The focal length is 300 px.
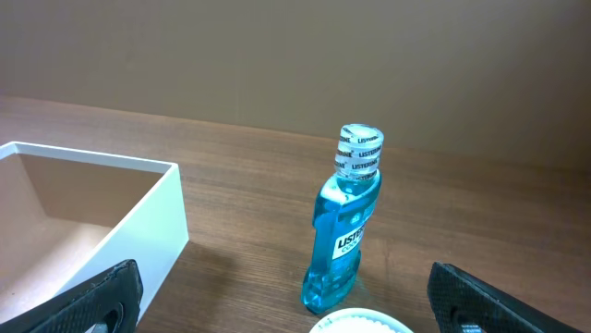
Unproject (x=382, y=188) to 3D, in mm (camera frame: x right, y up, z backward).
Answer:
(142, -35, -473)

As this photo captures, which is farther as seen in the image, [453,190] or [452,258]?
[453,190]

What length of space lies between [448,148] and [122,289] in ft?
2.07

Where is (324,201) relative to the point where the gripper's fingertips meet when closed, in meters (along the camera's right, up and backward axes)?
(0.023, 0.009, -0.125)

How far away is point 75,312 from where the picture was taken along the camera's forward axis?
0.07m

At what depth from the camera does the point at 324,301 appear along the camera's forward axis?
0.26 metres

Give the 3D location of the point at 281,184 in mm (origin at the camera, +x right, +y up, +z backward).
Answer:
(-18, -29, -462)

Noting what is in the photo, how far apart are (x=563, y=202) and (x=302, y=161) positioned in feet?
1.39

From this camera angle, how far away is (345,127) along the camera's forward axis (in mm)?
220

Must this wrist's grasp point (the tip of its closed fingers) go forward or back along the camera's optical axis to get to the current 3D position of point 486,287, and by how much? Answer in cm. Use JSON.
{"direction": "back", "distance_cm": 2.2}

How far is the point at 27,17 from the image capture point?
23.73 inches

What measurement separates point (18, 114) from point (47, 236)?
0.45m

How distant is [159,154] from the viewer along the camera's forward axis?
0.52 meters

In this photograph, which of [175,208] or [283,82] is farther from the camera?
[283,82]

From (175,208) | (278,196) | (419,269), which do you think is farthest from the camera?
(278,196)

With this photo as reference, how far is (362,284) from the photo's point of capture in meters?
0.31

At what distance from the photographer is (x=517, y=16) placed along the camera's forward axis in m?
0.47

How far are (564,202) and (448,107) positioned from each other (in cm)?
23.5

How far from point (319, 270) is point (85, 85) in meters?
0.69

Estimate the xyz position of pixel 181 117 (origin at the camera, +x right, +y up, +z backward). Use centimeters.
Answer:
(-24.5, 10.5, -66.0)

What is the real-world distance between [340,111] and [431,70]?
0.581 ft

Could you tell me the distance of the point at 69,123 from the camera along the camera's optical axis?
597 mm

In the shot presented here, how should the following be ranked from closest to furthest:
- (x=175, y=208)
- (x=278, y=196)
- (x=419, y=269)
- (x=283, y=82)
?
(x=175, y=208), (x=419, y=269), (x=278, y=196), (x=283, y=82)

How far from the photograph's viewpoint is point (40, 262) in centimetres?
30.4

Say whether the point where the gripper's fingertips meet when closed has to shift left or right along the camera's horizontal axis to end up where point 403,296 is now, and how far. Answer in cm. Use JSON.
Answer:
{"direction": "right", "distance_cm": 11.2}

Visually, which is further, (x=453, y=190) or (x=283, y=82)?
(x=283, y=82)

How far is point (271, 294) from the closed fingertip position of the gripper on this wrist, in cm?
21.9
